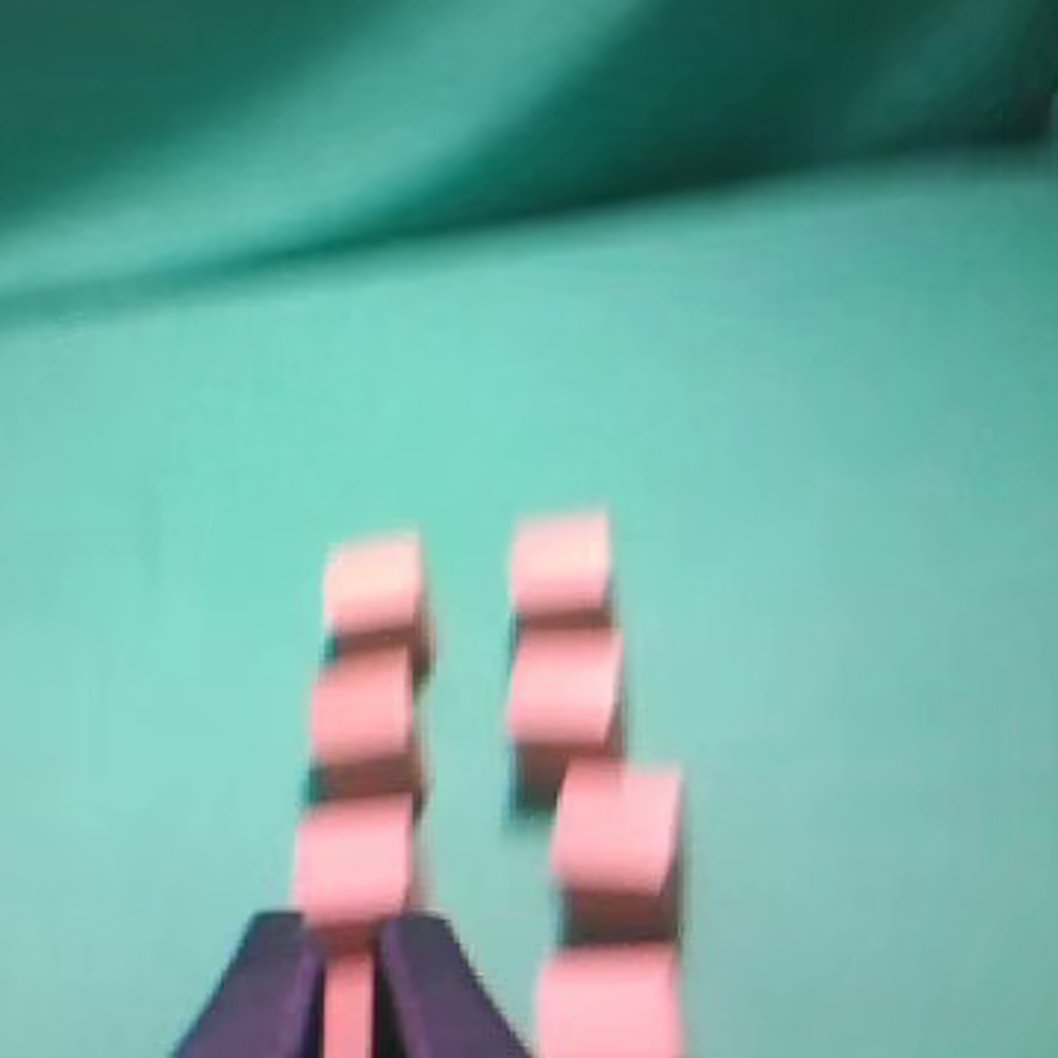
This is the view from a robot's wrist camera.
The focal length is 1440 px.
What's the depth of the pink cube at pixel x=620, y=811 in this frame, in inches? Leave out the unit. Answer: 14.5
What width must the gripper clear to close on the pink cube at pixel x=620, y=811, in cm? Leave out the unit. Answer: 3.0
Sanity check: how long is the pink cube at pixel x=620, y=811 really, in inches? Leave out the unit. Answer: 1.8
